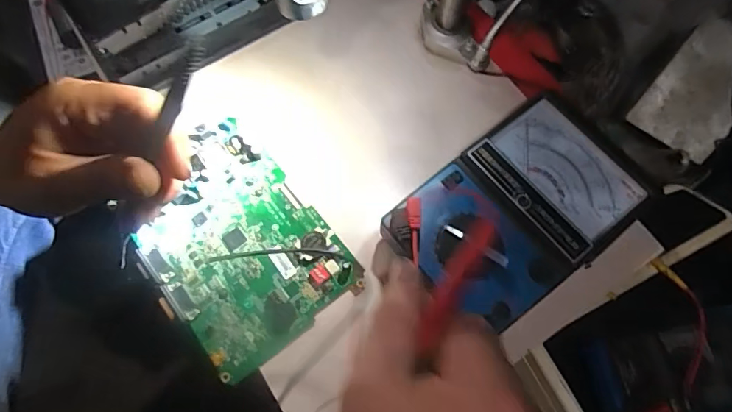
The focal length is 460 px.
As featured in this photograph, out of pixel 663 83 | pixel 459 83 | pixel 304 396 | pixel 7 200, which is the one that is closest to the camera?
pixel 7 200

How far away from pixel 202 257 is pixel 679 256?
0.520 meters

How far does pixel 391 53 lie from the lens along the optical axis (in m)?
0.425

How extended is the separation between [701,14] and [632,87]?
0.165 meters

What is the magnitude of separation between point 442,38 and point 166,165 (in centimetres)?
26.0

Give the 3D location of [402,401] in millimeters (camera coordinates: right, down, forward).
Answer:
(13, 69, 164)

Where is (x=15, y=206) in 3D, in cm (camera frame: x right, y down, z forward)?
(-19.5, 0.0, 25.8)

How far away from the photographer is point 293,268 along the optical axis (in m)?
0.338

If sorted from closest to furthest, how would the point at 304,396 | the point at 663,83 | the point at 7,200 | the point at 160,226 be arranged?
1. the point at 7,200
2. the point at 304,396
3. the point at 160,226
4. the point at 663,83

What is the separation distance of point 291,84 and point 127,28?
135 mm

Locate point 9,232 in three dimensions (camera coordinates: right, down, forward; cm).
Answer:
(-31.0, 2.3, 40.2)

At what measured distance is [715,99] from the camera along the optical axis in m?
0.762

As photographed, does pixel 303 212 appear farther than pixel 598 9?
No

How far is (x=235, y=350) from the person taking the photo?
0.321 metres

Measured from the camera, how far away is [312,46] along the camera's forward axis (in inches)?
16.44

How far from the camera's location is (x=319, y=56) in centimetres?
41.7

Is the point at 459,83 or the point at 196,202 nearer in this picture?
the point at 196,202

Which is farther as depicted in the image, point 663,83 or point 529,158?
point 663,83

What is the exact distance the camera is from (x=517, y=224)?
0.314 m

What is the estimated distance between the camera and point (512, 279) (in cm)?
30.2

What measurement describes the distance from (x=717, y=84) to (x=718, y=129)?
0.245 feet

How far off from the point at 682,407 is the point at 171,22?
569 mm

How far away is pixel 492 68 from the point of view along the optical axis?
410mm
